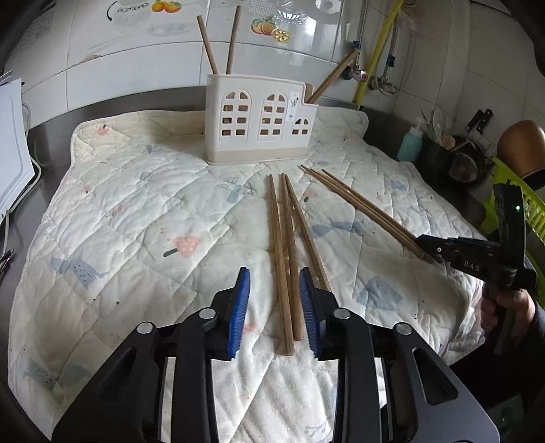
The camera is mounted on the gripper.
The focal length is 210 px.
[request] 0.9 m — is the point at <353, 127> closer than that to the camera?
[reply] yes
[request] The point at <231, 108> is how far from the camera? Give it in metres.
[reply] The depth is 0.270 m.
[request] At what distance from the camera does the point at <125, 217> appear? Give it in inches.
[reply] That's 7.7 in.
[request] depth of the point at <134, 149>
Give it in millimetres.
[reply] 333 mm from the camera.
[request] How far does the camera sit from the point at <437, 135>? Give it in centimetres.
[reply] Depth: 44.4 cm.
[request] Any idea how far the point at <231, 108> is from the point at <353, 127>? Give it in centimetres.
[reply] Approximately 43.5 cm.
